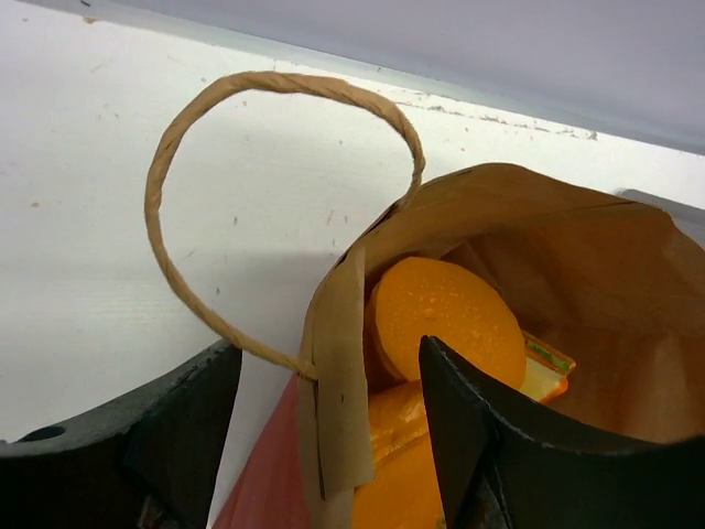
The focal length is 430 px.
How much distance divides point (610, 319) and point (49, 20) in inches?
19.35

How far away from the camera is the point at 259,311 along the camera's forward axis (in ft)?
1.20

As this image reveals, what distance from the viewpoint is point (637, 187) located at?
0.56m

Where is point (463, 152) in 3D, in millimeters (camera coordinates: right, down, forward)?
(113, -126, 468)

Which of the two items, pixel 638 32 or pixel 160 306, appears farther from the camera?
pixel 638 32

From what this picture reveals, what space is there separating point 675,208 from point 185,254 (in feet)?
2.02

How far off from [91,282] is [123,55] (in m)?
0.19

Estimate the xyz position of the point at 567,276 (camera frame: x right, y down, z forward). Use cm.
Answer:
(14.9, 0.6, 30.5)

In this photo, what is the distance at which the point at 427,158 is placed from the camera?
0.45 metres

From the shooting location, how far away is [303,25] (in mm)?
407

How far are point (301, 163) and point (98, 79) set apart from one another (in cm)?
17.7

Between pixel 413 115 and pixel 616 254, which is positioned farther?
pixel 413 115

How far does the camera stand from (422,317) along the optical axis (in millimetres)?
262

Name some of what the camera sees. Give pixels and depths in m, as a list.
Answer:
- orange fake bread (446, 320): 0.267 m

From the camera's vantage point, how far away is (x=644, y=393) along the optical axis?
284 mm

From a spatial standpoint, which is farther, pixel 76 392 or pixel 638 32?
pixel 638 32

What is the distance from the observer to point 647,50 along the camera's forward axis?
43.9cm

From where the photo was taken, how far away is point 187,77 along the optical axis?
0.37 meters
